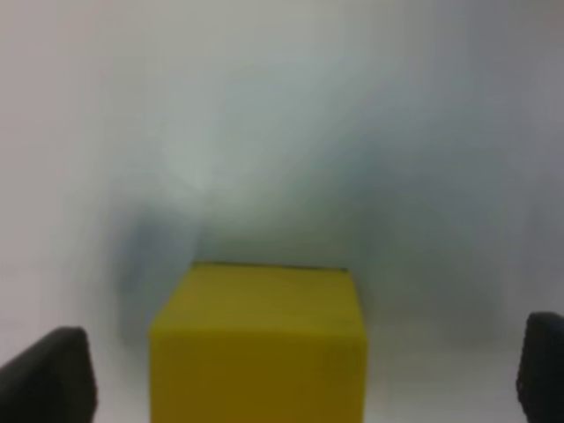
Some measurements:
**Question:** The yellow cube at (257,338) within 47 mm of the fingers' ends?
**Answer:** yes

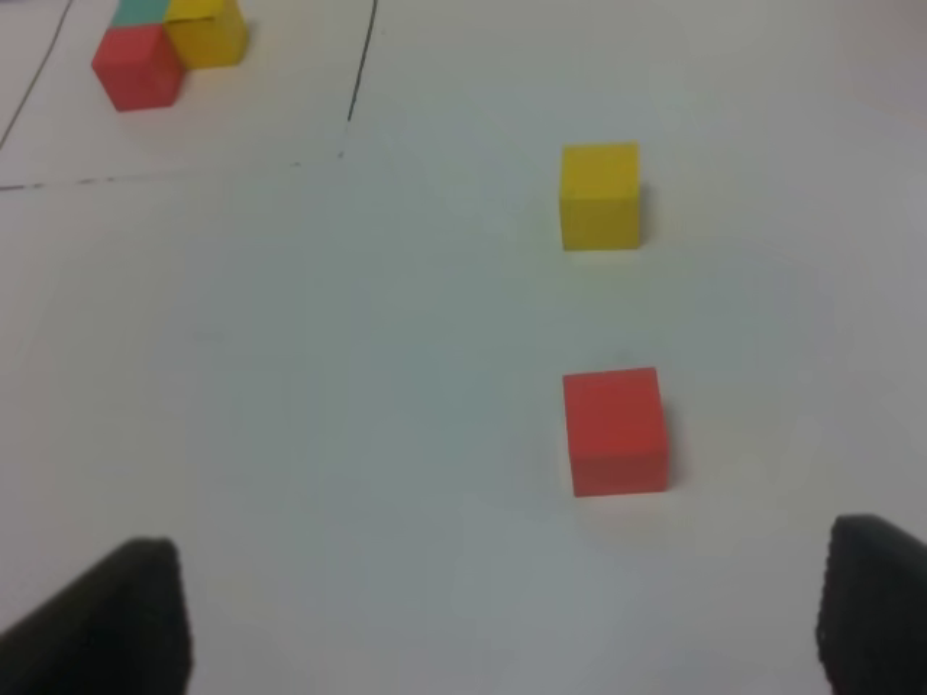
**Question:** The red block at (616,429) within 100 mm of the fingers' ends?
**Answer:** no

